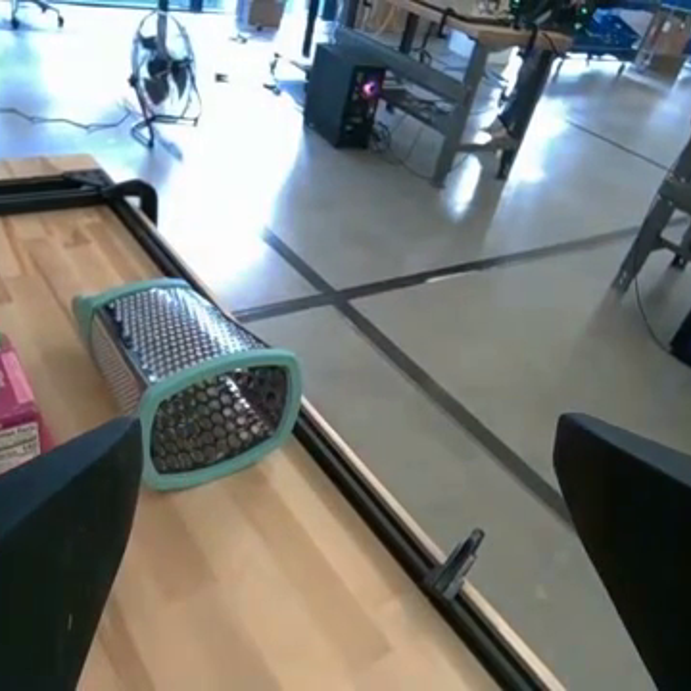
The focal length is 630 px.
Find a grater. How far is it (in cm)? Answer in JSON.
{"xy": [179, 365], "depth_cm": 49.7}
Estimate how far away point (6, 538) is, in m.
0.066
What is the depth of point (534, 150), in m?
4.421
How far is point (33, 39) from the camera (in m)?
4.209
